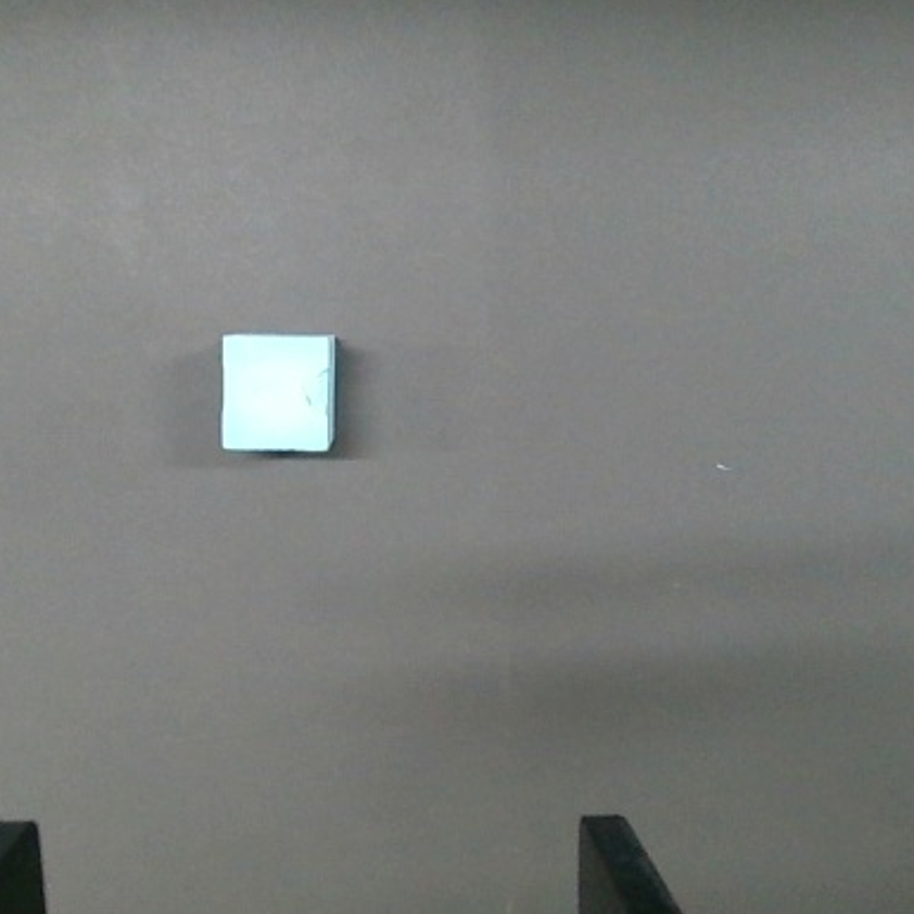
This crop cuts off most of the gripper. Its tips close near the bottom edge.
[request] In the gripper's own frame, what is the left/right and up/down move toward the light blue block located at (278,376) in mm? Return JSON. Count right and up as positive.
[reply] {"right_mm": -42, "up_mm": 116}
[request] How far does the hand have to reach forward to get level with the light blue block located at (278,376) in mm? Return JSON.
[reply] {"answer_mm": 353}
